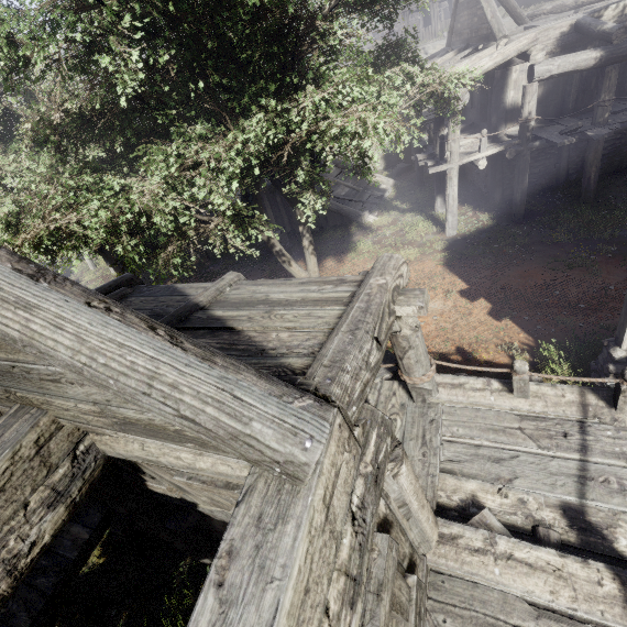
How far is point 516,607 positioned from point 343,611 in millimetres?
2879

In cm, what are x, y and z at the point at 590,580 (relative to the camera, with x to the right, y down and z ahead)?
(264, 255, 345)

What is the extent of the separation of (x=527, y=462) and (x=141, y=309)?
538 centimetres

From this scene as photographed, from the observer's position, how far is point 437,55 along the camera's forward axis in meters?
19.6

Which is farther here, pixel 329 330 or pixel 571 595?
pixel 571 595

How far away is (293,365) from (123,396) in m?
1.19

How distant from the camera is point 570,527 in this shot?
156 inches

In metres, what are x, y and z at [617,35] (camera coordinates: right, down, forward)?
(9.01, -8.24, 10.38)

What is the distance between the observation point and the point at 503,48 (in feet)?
36.2

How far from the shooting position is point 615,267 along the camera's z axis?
9.90 m

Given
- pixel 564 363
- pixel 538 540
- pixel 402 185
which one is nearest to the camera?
pixel 538 540

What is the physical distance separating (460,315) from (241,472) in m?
9.32

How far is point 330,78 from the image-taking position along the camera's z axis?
24.1 ft

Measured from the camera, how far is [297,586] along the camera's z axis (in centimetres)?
152

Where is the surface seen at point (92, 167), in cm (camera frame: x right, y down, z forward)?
(-571, -378, 896)

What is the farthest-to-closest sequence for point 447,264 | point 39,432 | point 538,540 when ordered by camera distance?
point 447,264
point 538,540
point 39,432

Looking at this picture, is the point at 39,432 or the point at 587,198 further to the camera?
the point at 587,198

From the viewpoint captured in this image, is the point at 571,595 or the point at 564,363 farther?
the point at 564,363

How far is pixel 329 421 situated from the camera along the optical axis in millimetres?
1768

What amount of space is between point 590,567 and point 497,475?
1.17m

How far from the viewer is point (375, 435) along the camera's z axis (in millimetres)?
2305

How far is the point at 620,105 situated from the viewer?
12486 millimetres

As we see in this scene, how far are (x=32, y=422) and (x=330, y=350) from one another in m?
2.46
